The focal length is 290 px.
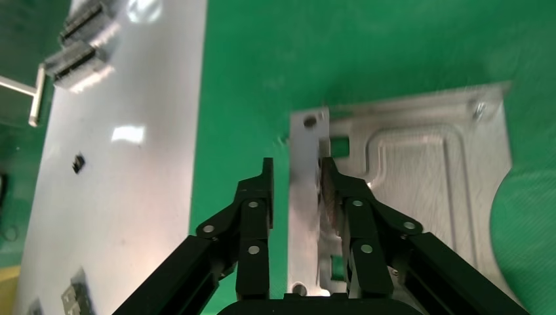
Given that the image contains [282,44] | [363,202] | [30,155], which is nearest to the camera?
[363,202]

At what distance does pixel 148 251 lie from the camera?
36.8 centimetres

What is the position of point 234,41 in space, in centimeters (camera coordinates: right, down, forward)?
(-3.7, -9.9, 23.6)

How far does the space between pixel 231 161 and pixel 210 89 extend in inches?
2.62

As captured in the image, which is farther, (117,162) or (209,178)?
(117,162)

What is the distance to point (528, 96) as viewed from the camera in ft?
0.478

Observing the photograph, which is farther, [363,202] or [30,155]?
[30,155]

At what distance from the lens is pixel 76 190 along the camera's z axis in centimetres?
46.5

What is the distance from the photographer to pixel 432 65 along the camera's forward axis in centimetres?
16.8

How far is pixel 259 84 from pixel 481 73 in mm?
140

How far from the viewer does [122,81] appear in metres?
0.464

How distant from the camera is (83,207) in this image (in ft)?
1.472

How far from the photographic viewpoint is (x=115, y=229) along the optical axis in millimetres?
405

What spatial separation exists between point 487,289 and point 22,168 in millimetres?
2636

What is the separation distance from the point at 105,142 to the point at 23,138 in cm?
221.8

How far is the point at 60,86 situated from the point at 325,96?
56.4 centimetres

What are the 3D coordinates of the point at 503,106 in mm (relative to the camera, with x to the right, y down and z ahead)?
(119, -29, 149)

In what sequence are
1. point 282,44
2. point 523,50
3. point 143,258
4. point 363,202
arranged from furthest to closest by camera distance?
point 143,258 > point 282,44 > point 523,50 > point 363,202

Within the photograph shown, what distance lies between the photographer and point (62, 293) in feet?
1.441

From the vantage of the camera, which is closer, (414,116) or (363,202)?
(363,202)

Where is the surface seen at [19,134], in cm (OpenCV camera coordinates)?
(-187.7, -19.5, 205.2)

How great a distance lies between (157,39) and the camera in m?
0.449

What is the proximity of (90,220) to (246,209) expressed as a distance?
0.427m
